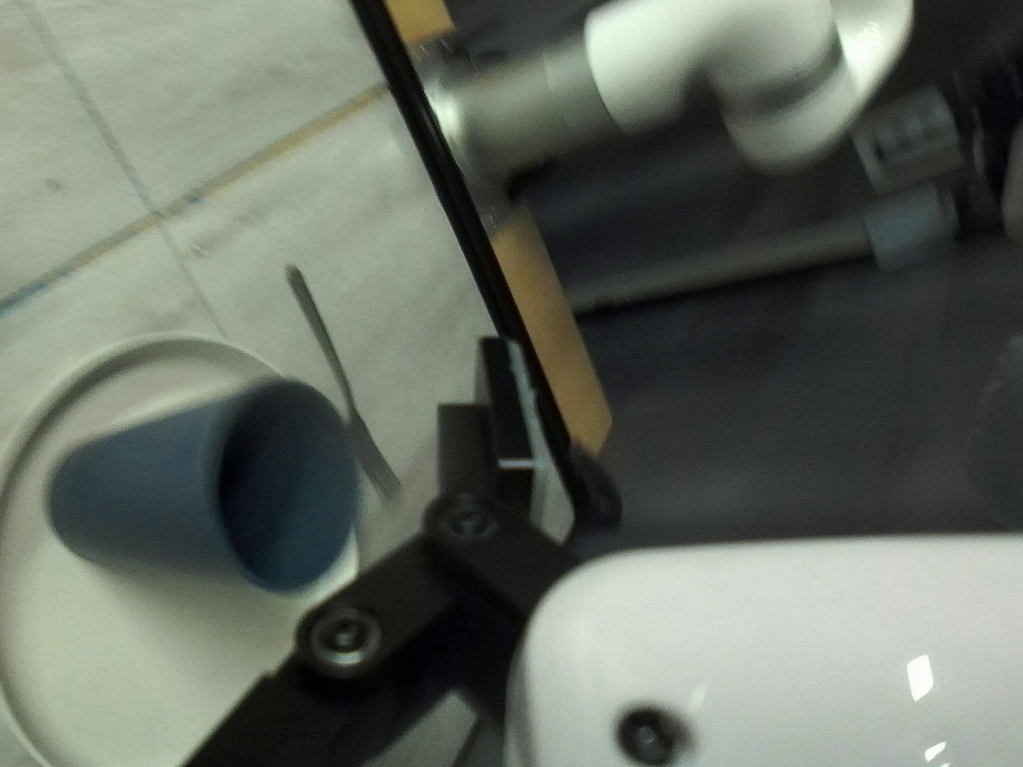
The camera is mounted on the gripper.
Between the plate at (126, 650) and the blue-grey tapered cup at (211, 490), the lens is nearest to the blue-grey tapered cup.
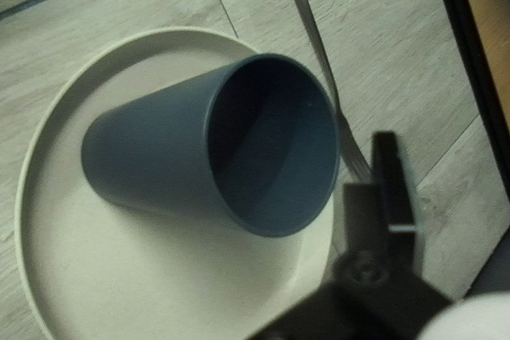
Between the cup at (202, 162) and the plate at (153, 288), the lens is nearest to the cup.
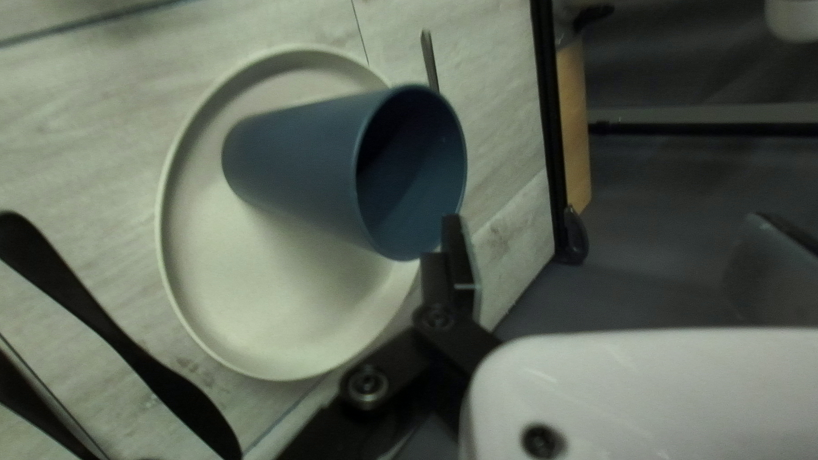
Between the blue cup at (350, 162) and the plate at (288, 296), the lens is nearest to the blue cup.
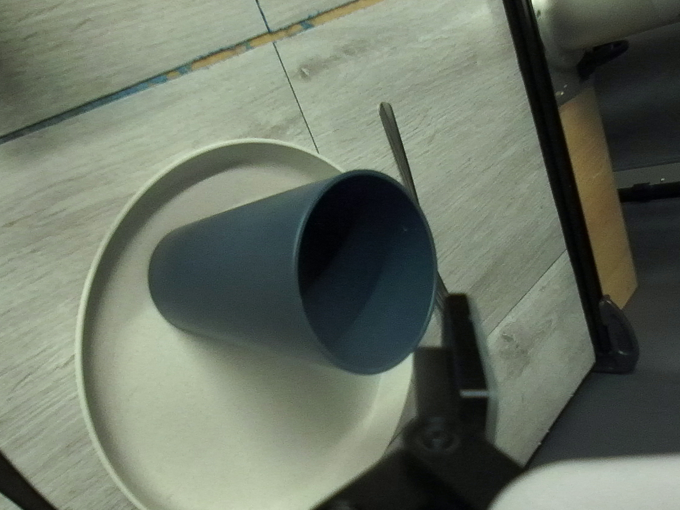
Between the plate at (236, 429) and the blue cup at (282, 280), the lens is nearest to the blue cup.
